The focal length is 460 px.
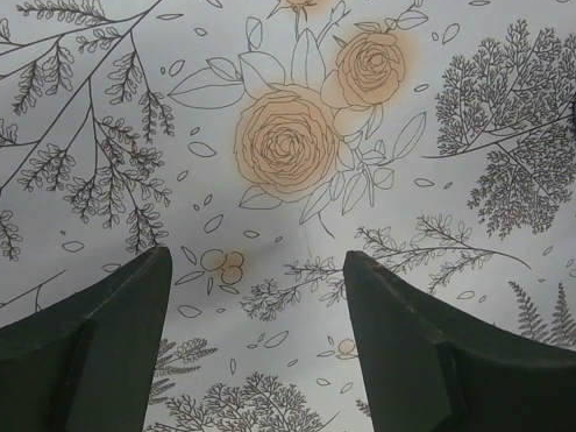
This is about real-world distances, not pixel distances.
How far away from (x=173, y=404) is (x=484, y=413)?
6.09 inches

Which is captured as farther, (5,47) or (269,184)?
(269,184)

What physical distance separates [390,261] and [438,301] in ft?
0.302

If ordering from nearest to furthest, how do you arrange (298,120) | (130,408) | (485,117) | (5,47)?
1. (130,408)
2. (5,47)
3. (298,120)
4. (485,117)

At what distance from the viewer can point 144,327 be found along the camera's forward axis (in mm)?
118

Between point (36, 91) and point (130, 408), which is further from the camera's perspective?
point (36, 91)

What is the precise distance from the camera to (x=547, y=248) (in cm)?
21.4

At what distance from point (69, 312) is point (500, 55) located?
0.175 meters

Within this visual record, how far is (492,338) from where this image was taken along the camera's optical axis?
8.1 centimetres

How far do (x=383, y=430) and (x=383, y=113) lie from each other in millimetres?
110

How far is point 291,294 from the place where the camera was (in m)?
0.186

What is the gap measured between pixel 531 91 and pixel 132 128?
0.156 m

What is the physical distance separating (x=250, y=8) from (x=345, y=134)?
0.183ft

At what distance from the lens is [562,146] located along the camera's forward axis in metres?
0.199

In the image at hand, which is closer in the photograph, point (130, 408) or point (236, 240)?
point (130, 408)

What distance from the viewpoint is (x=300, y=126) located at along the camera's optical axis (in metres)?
0.166

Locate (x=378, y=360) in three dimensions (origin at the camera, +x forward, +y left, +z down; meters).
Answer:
(0.112, -0.022, 0.035)

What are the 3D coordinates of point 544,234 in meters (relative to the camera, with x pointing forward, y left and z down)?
(0.211, -0.115, 0.008)

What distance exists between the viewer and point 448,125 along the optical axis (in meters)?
0.182

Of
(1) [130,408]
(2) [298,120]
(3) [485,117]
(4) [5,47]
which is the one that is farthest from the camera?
(3) [485,117]

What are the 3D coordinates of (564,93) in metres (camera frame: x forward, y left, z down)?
(0.192, -0.114, -0.050)

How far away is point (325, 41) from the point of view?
0.159 meters

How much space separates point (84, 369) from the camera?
7.8 centimetres
